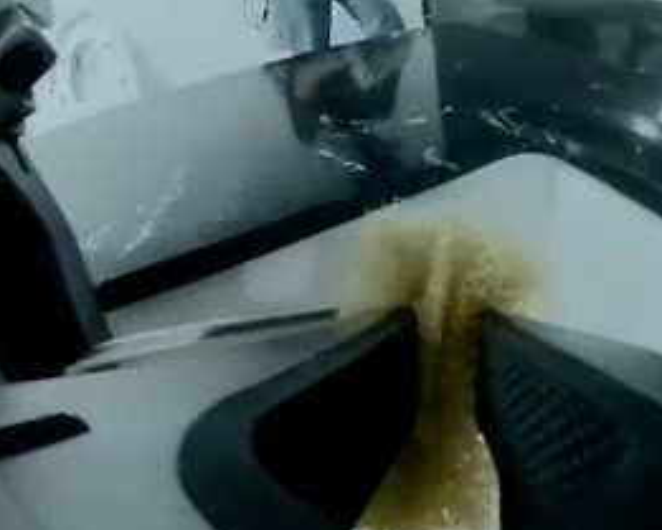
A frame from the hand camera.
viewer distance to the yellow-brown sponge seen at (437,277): 10.9 cm
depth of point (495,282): 10.5 cm
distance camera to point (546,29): 32.4 cm
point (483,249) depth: 10.5 cm
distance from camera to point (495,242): 10.4 cm
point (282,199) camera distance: 16.7 cm
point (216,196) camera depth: 18.3 cm
